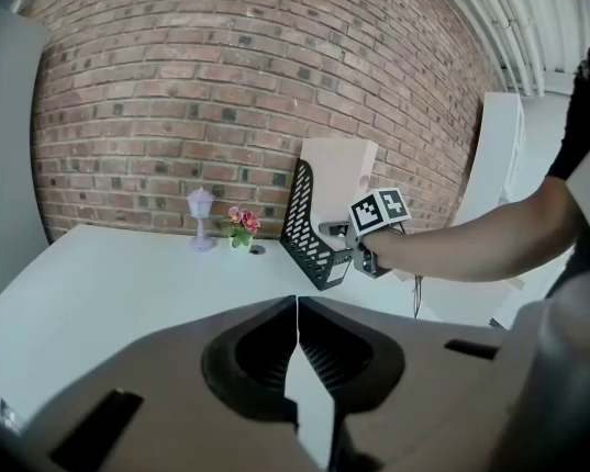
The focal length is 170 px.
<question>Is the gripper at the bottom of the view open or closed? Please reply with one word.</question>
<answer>Closed</answer>
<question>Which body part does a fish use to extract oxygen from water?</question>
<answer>Its gills</answer>
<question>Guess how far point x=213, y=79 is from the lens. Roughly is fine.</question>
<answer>312 mm</answer>
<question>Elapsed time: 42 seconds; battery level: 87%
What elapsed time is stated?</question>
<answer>42 seconds</answer>
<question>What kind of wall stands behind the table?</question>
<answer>The wall behind the table is made of brick.</answer>
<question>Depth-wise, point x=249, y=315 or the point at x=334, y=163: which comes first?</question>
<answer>point x=249, y=315</answer>
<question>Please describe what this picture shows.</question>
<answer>A person's arm reaches in with a device bearing black-and-white markers toward a black perforated holder containing a pale panel, beside a small lilac lamp-shaped object and a plant with pinkish-red flowers.</answer>
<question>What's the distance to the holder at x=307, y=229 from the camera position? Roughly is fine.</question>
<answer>478 mm</answer>
